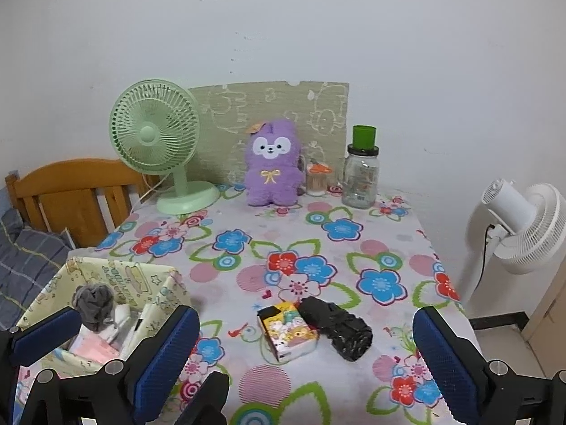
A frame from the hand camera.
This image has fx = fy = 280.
<question>how wide would u say the colourful cartoon pack located at 290,332 is</question>
<answer>roughly 52 millimetres</answer>
<question>What's the distance between the colourful cartoon pack located at 290,332 and the white fan located at 526,227?</question>
<answer>roughly 693 millimetres</answer>
